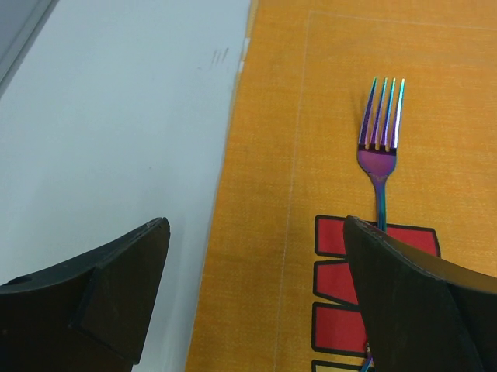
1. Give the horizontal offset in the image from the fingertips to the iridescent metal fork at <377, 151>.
That's 84 millimetres to the right.
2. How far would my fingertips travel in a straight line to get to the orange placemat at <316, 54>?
About 170 millimetres from the orange placemat.
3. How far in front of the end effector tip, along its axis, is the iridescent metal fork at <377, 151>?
72 millimetres ahead.
